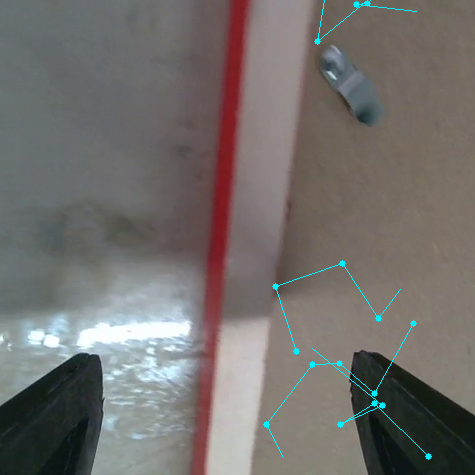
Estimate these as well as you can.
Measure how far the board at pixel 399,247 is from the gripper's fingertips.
approximately 7.9 centimeters
